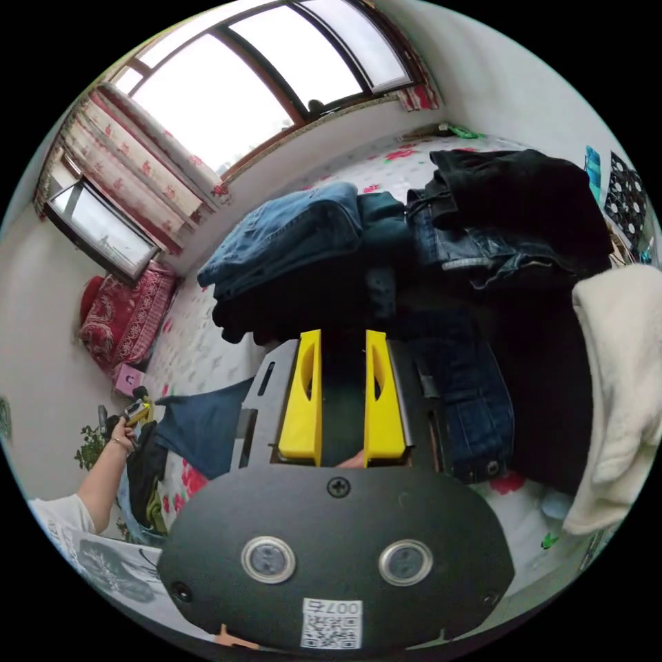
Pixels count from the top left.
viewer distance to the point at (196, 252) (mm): 1382
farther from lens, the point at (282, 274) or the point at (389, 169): point at (389, 169)
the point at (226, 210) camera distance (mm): 1176
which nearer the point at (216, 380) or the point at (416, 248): point at (416, 248)
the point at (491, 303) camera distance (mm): 239
